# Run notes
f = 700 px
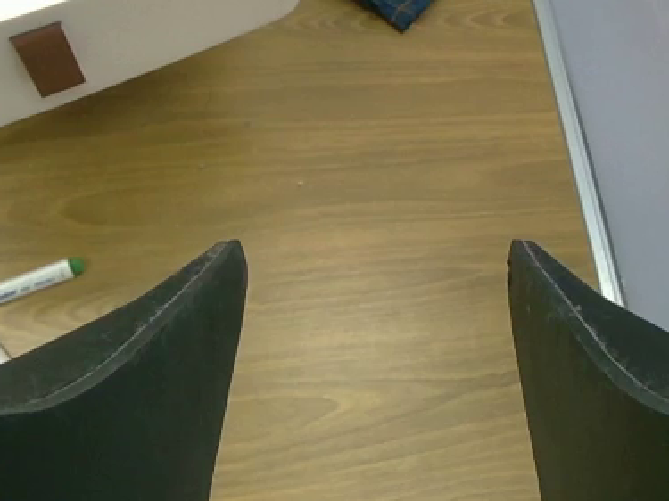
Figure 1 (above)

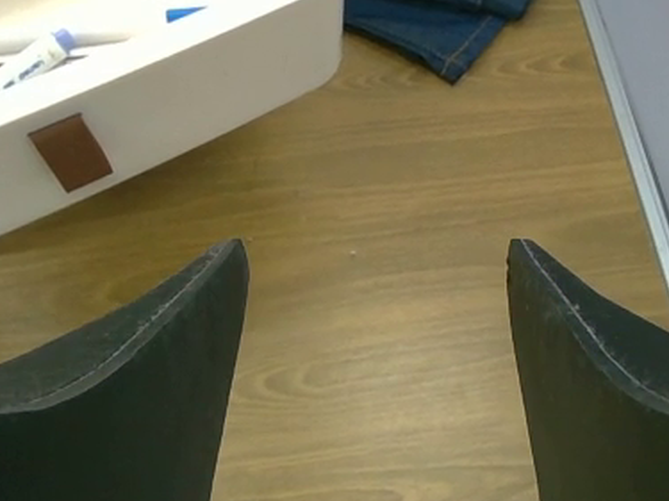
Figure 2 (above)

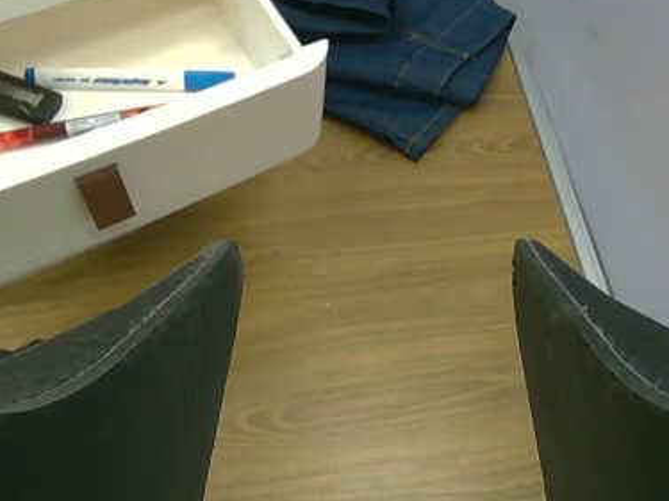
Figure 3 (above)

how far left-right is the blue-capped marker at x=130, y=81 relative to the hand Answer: left by 0.157 metres
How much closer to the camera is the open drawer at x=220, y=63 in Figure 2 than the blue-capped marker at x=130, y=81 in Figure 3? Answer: 0.135 metres
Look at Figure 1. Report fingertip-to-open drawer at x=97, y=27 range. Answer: 0.208 metres
